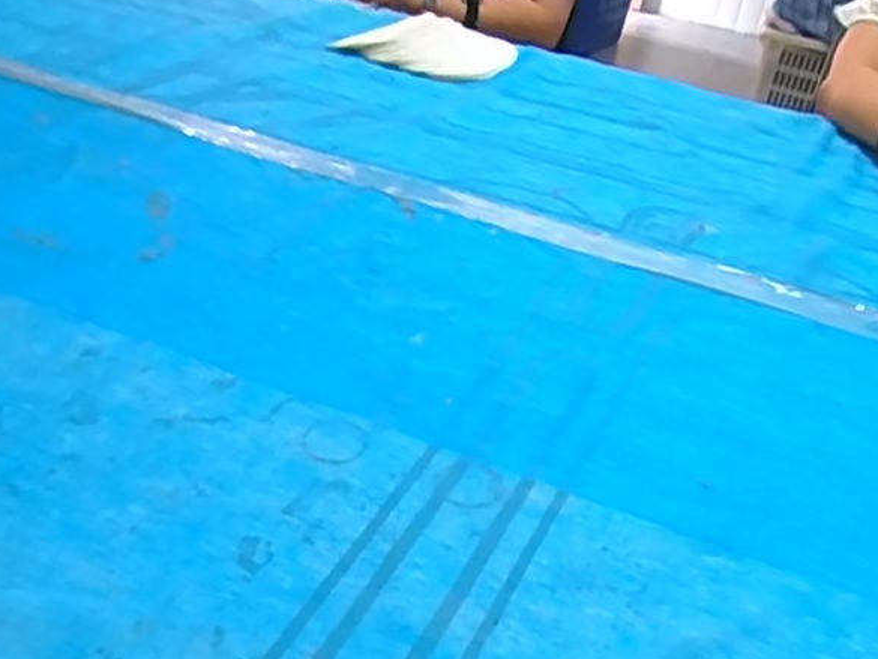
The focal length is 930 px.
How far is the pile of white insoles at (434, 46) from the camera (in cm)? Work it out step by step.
Opposite edges: (328, 46), (518, 54)
True size ≈ 22.3 cm
Size in pixels = √((518 − 328)² + (54 − 46)²) = 190 px
Depth = focal length × true size / size in pixels = 930 × 22.3 / 190 = 109.2 cm
